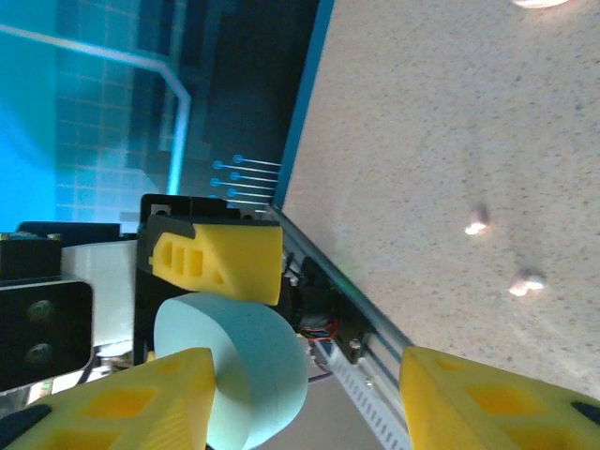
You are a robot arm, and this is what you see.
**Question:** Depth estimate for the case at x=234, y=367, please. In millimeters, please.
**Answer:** 94mm

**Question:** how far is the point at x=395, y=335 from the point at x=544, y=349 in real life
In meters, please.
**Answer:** 0.18m

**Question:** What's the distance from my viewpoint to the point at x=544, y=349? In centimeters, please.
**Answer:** 30cm

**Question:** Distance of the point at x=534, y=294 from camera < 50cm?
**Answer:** yep

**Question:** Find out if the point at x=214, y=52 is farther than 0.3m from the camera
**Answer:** yep

